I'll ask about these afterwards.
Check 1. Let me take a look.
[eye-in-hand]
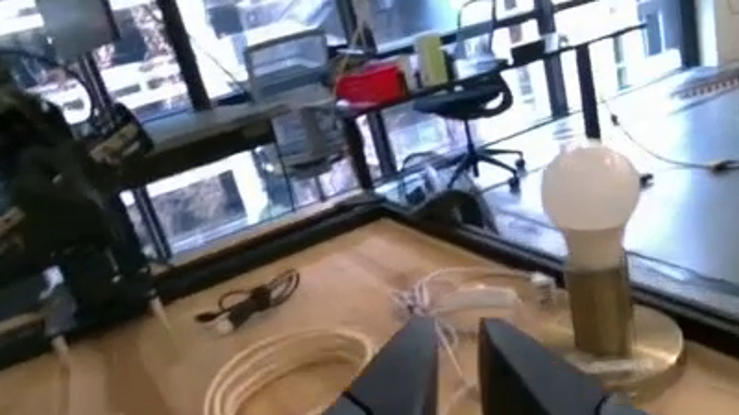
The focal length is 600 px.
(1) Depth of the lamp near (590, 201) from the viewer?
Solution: 0.34m.
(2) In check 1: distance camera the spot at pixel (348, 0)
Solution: 4.01m.
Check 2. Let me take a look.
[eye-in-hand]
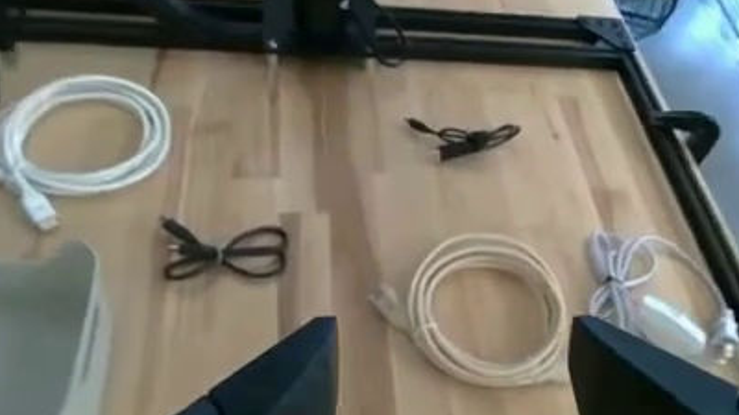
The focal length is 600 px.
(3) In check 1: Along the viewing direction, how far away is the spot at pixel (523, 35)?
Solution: 4.67m.
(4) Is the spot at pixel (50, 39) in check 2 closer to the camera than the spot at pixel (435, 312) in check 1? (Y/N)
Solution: N.
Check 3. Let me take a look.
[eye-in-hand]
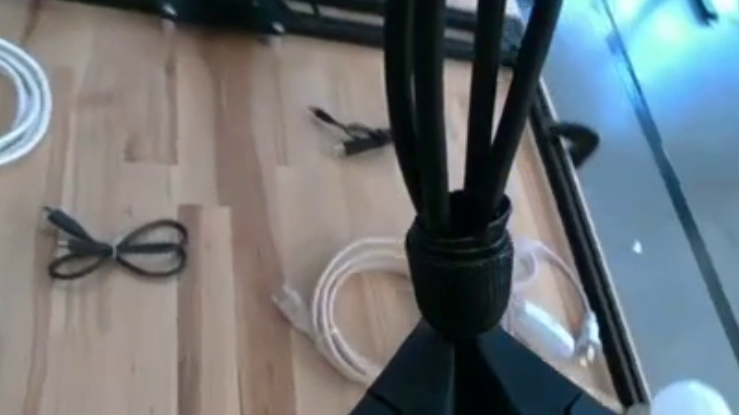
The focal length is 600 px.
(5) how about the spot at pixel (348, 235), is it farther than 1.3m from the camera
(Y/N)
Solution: N.
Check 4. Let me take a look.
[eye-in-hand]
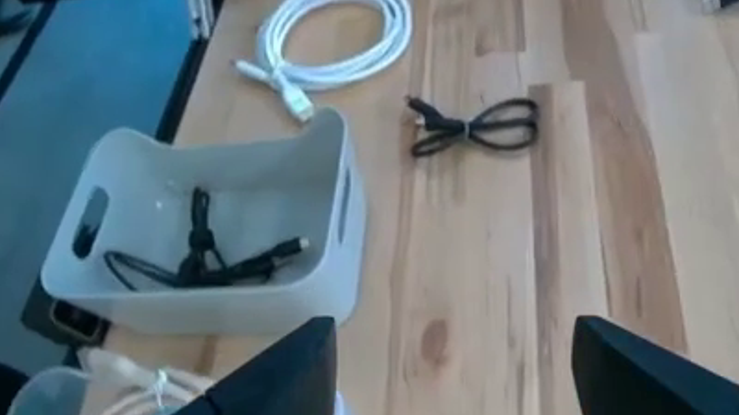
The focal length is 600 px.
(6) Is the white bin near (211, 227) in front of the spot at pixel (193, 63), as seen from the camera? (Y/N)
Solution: Y.
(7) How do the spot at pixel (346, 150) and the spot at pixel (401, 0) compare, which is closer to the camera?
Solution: The spot at pixel (346, 150).
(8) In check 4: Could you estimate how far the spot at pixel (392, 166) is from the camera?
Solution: 0.48m.
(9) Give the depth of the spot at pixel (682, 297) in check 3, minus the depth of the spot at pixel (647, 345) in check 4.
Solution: 1.82m.
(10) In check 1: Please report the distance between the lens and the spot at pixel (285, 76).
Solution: 3.74m.
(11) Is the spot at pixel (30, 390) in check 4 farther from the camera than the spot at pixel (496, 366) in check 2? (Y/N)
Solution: N.
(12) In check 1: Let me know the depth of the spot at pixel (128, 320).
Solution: 0.71m.
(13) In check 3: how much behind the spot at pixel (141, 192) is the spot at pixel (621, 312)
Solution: 0.08m.
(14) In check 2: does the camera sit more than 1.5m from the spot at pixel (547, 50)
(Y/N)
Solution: N.
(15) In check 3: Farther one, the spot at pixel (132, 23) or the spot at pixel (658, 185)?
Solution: The spot at pixel (658, 185).
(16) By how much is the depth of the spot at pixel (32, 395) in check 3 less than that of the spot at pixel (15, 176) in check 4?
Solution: 1.56m.
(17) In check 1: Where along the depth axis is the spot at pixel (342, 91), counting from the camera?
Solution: 2.64m.
